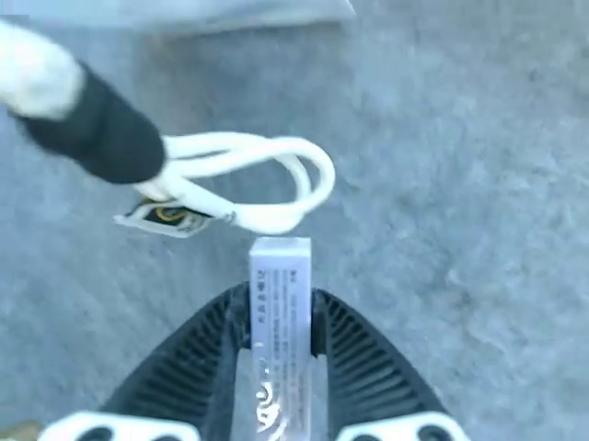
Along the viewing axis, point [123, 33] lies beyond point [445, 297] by 6.2 centimeters.
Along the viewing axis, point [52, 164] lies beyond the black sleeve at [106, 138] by 13.9 centimeters.
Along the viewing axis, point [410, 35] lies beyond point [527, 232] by 3.0 centimeters.
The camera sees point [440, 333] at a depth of 19.3 centimeters.
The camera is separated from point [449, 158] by 20.9 centimeters.
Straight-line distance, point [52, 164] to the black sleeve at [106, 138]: 17.1 centimeters.
